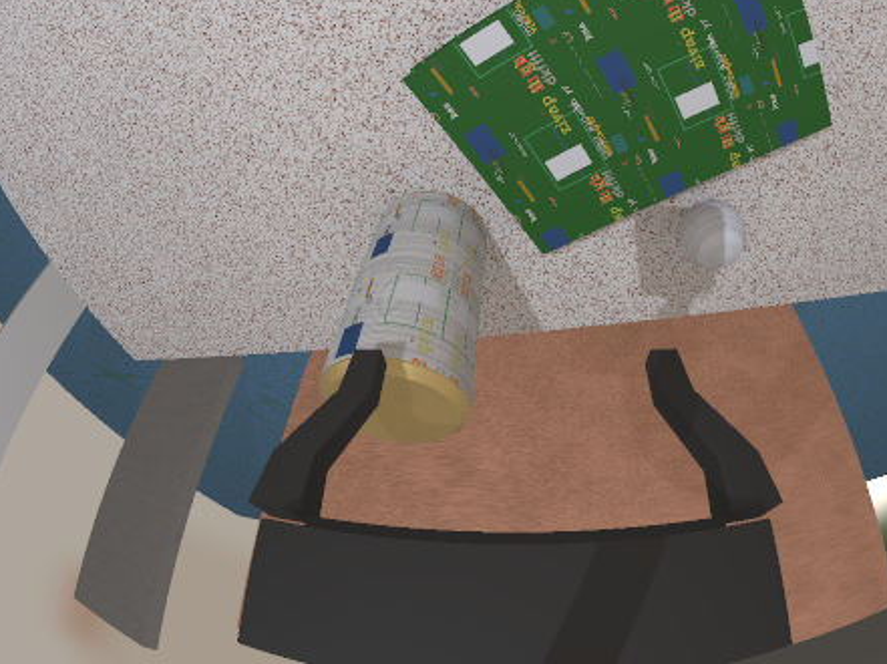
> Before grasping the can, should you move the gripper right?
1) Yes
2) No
2
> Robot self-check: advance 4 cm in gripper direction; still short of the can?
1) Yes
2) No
2
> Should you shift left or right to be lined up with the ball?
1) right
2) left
1
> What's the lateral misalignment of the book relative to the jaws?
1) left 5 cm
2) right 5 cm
2
